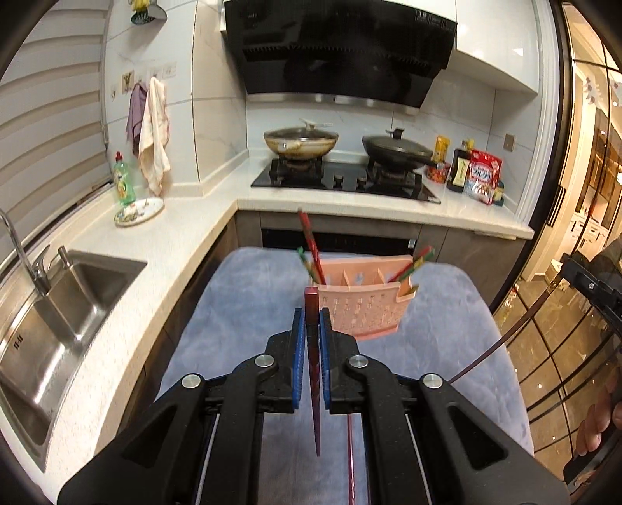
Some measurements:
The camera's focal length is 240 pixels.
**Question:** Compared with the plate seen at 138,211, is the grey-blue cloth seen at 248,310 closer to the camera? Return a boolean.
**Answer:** true

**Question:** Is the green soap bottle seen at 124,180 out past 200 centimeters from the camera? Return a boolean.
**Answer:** false

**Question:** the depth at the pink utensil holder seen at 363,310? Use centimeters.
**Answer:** 37.5

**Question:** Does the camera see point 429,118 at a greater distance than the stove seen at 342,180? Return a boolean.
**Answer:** true

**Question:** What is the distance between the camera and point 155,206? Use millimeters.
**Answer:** 697

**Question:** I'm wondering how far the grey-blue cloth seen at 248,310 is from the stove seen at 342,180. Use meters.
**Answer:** 0.626

